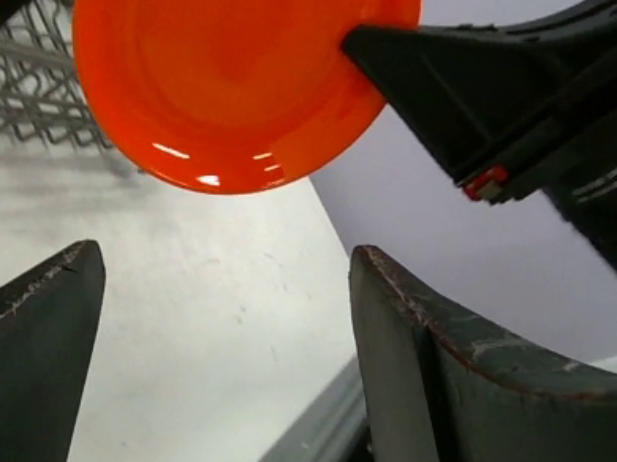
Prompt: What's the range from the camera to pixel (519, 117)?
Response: 269 mm

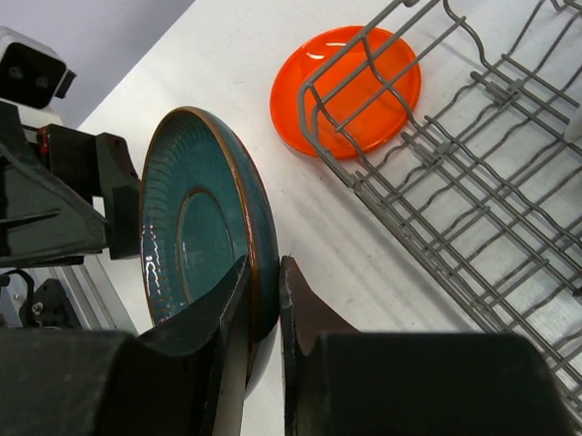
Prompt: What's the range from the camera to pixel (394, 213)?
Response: 349 mm

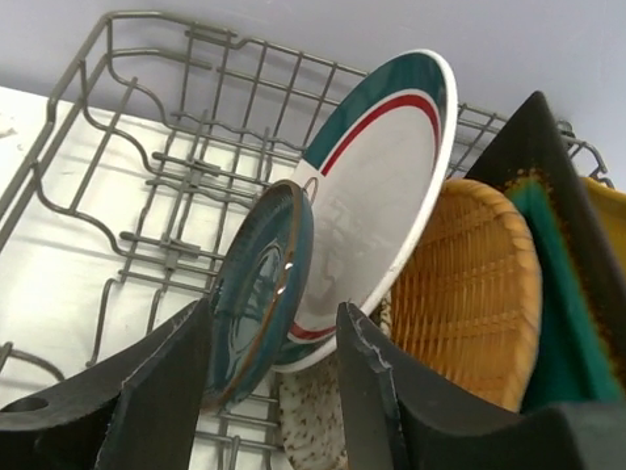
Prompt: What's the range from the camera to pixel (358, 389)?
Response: 97 mm

